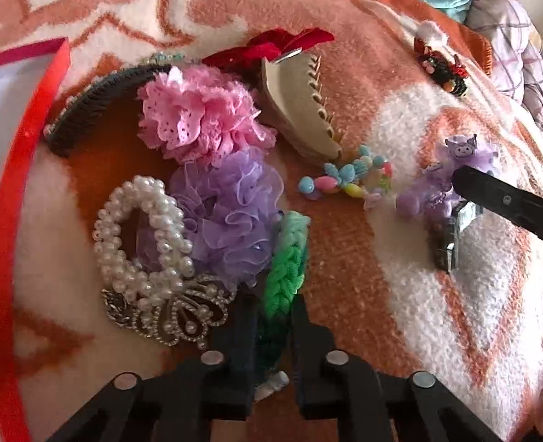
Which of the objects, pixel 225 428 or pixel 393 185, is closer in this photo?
pixel 225 428

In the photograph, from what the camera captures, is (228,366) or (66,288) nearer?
(228,366)

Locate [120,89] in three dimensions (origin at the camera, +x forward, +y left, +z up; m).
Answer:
(0.153, 0.098, 0.087)

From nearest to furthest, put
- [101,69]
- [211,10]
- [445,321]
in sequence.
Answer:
[445,321] → [101,69] → [211,10]

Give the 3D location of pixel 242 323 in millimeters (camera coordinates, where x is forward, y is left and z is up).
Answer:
(95, 10, -36)

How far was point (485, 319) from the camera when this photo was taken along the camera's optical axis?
13.7 centimetres

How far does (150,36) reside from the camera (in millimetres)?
215

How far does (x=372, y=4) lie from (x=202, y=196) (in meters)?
0.461

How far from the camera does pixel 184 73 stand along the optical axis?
15.7 cm

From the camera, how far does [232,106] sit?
135 millimetres

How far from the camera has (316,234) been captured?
0.498 feet

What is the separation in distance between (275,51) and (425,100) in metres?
0.173

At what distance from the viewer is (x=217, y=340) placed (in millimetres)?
87

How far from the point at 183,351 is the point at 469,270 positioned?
180 mm

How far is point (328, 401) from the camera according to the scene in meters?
0.064

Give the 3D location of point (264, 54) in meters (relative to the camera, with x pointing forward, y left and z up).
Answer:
(0.178, 0.005, 0.119)

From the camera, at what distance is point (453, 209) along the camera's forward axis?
15.8 centimetres

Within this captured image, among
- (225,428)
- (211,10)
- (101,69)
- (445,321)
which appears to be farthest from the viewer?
(211,10)

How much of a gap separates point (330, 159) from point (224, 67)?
0.329 ft

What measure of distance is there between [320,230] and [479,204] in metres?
0.098

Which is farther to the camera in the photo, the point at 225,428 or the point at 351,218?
the point at 351,218

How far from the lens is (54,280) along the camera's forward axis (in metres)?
0.108

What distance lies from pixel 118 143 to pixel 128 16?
0.183 meters
